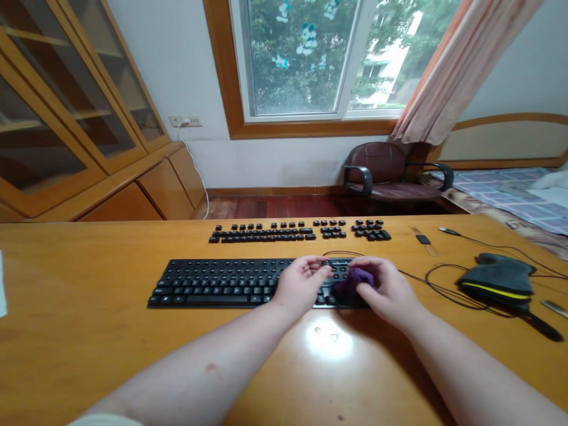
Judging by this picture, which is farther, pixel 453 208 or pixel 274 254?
pixel 453 208

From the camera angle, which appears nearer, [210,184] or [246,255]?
[246,255]

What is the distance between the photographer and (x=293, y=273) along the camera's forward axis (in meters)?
0.31

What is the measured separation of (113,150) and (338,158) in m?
1.90

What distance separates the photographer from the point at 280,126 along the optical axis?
1.47m

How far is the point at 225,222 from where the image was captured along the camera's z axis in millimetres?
540

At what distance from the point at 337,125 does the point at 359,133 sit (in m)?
0.22

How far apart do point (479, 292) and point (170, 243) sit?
2.185 ft

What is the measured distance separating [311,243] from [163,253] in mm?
372

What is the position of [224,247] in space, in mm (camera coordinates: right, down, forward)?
(-154, 118, 458)

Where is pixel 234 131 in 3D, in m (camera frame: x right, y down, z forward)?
(-0.398, -0.862, 1.441)

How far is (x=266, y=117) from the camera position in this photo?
1374 millimetres

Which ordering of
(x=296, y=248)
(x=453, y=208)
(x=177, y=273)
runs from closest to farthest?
(x=177, y=273) → (x=296, y=248) → (x=453, y=208)

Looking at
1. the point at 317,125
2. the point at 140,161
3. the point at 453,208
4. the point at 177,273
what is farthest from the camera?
the point at 317,125

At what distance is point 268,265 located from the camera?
1.350ft

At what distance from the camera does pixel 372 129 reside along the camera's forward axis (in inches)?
61.49

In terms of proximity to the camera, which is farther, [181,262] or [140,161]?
[140,161]

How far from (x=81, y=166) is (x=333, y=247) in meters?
1.09

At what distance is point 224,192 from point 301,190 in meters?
0.81

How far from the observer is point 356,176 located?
1.42 meters

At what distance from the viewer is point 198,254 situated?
0.43 meters

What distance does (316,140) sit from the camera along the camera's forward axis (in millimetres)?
1612

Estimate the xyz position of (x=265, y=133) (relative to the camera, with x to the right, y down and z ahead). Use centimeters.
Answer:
(-15.8, -86.5, 150.1)
